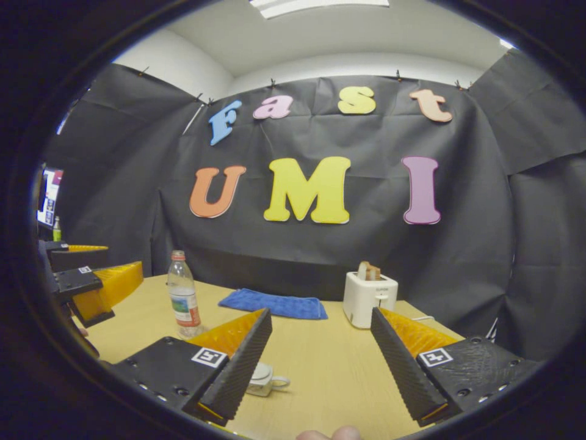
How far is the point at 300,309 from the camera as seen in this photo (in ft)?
1.906

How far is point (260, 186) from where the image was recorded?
858 millimetres

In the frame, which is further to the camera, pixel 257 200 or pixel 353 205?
pixel 257 200

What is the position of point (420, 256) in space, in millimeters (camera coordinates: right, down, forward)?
(471, 155, 599)

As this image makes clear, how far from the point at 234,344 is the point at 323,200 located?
2.303 ft

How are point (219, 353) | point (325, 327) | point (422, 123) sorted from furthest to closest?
point (422, 123) > point (325, 327) > point (219, 353)

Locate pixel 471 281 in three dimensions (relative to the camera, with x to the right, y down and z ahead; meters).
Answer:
(0.695, 0.279, 0.484)

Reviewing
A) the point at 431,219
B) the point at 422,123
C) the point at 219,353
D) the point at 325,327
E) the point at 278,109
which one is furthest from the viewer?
the point at 278,109

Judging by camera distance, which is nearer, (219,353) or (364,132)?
(219,353)

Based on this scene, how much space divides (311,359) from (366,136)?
3.033 feet

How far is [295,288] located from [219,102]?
60.29 inches

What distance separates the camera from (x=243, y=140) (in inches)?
38.05

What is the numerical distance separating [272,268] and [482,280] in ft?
2.941

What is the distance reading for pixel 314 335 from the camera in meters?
0.424

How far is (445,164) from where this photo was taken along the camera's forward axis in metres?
0.578

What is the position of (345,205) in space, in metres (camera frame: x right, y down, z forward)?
(0.200, -0.066, 0.719)

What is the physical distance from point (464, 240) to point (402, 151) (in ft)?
1.608

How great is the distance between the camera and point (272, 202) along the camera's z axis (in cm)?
82.1

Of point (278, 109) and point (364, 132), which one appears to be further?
point (278, 109)

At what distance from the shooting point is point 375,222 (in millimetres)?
664

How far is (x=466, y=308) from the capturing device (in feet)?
1.541

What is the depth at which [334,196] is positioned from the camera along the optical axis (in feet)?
2.422

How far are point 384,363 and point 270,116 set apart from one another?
4.126 ft
